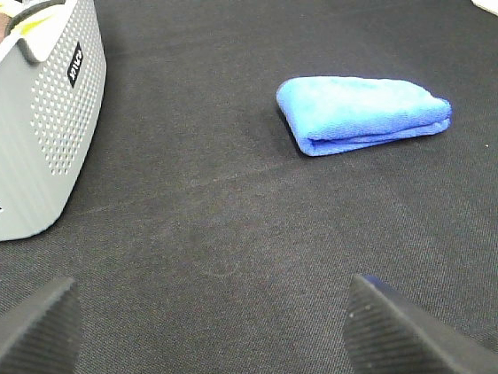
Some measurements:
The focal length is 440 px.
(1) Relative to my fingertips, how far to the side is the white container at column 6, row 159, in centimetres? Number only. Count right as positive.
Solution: -17
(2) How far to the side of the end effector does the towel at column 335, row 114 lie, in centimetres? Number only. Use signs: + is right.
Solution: +14
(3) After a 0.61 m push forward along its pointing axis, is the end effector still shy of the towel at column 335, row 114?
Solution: no
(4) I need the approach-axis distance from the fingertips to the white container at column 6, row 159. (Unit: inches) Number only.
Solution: 10
